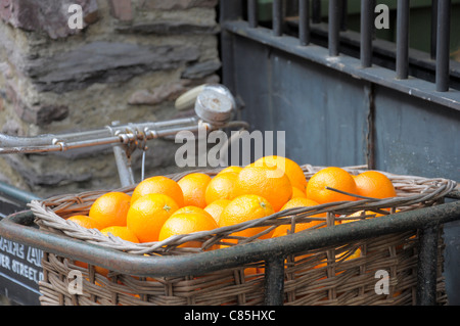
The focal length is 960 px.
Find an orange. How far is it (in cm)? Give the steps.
Location: (187, 226)
Edge pixels: (159, 231), (215, 222)
Size in the image = √((215 - 159)² + (231 - 222)²) = 57 px
Physical size ≈ 7.1 cm
Distance = focal length × physical size / size in the image = 960 × 7.1 / 57 = 119.6 cm
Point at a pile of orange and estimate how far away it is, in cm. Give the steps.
Location: (226, 201)
Edge pixels: (73, 220), (388, 180)
Size in the image = √((388 - 73)² + (220 - 180)²) = 318 px
Physical size ≈ 44.6 cm
Distance = focal length × physical size / size in the image = 960 × 44.6 / 318 = 134.6 cm
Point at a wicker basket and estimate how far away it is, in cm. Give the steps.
Location: (247, 278)
Edge pixels: (45, 266), (441, 247)
Size in the image = √((441 - 45)² + (266 - 247)²) = 396 px
Physical size ≈ 51.9 cm
Distance = focal length × physical size / size in the image = 960 × 51.9 / 396 = 125.8 cm
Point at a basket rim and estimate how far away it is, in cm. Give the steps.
Location: (209, 238)
Edge pixels: (40, 226), (454, 186)
Size in the image = √((454 - 40)² + (226 - 186)²) = 416 px
Physical size ≈ 55.7 cm
Distance = focal length × physical size / size in the image = 960 × 55.7 / 416 = 128.5 cm
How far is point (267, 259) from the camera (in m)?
1.198
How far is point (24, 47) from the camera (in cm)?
202.2
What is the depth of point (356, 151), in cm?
189.4
